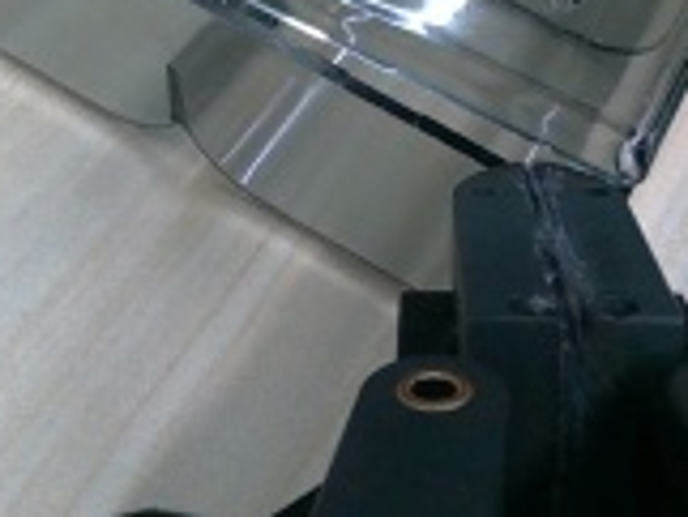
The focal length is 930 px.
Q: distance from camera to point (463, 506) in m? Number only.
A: 0.061
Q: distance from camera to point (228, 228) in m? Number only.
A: 0.151
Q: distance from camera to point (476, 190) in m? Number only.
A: 0.095
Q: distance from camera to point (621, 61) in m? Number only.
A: 0.169
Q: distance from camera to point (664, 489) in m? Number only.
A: 0.075
